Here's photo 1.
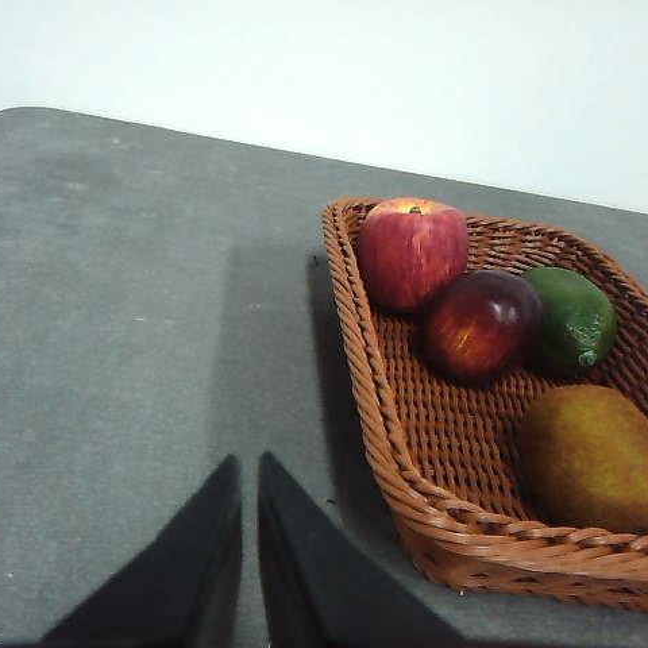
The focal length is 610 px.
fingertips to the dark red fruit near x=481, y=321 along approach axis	19.6 centimeters
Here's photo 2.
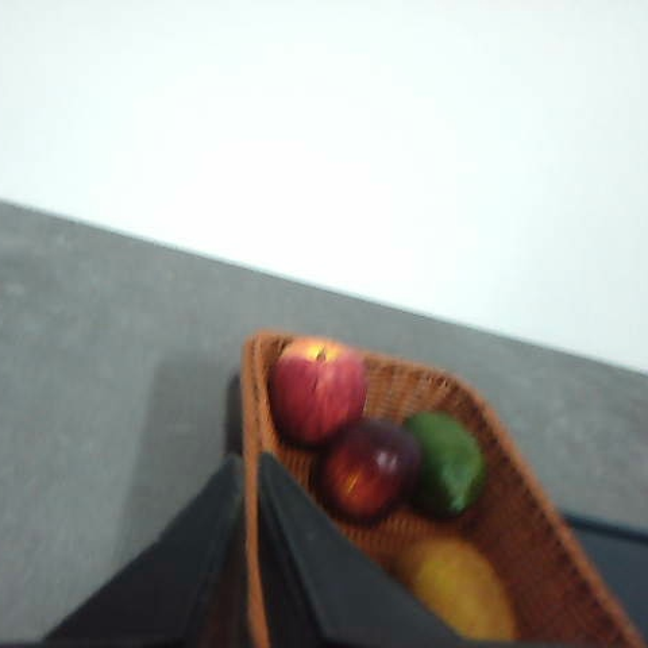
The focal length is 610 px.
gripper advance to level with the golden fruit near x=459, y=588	13.1 centimeters
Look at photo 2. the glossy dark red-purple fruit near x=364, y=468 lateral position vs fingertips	right by 6.8 centimeters
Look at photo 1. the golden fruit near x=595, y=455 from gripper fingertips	18.4 centimeters
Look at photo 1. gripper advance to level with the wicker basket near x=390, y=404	10.6 centimeters
